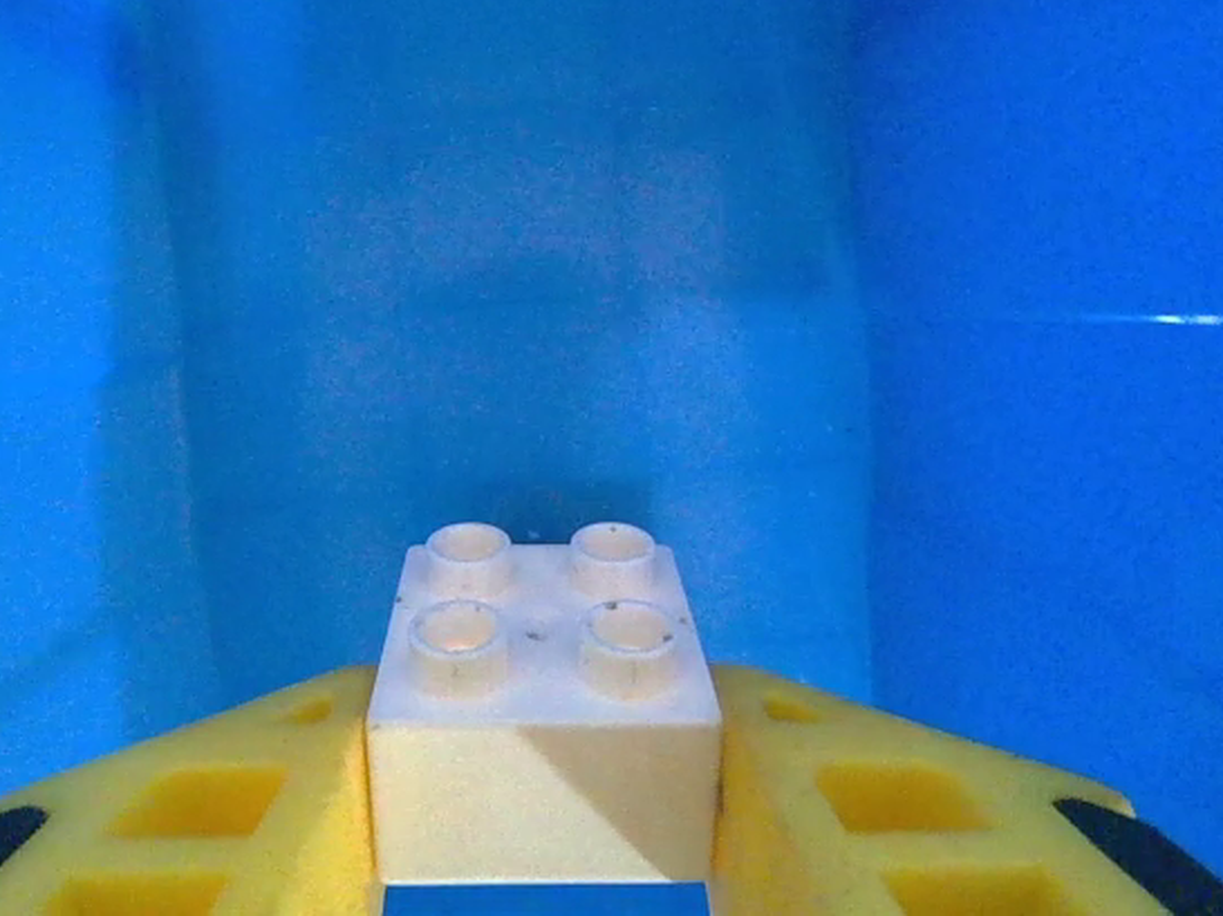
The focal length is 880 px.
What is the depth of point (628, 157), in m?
0.161
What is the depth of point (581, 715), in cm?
7.9
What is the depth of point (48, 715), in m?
0.120
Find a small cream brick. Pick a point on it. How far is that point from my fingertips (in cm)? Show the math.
Where the fingertips would meet: at (543, 714), depth ≈ 9.3 cm
Small cream brick: at (545, 724), depth ≈ 7.9 cm
Ahead = object depth − fingertip depth = 7.9 − 9.3 = -1.4 cm
Right of the fingertips ≈ 0.0 cm
Down from the fingertips ≈ -0.4 cm
Total distance = √(ahead² + right² + down²) = √((-1.4)² + 0.0² + (-0.4)²) = 1.5 cm
